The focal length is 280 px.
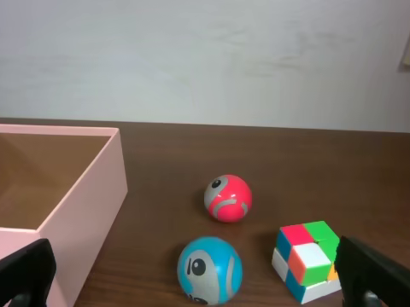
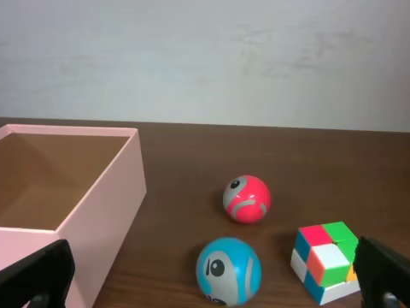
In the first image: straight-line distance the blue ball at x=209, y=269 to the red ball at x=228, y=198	10.9cm
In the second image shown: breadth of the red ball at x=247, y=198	5.7cm
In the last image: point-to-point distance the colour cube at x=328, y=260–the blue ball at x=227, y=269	9.0cm
